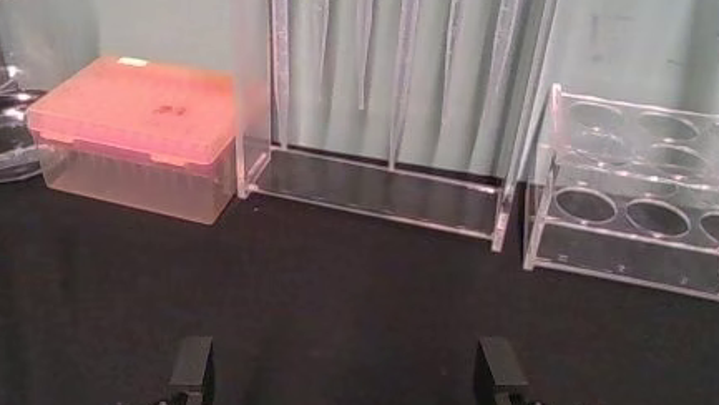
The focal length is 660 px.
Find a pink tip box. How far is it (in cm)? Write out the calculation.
Pixel: (136, 133)
Endpoints: (29, 117), (232, 151)
Size in pixels = sqrt((232 - 29)**2 + (151 - 117)**2) = 206 px
Physical size ~ 11.8 cm
Depth = focal length * physical size / size in pixels = 660 * 11.8 / 206 = 37.8 cm
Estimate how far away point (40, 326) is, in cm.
30.0
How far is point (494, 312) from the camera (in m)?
0.311
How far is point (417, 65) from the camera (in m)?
0.386
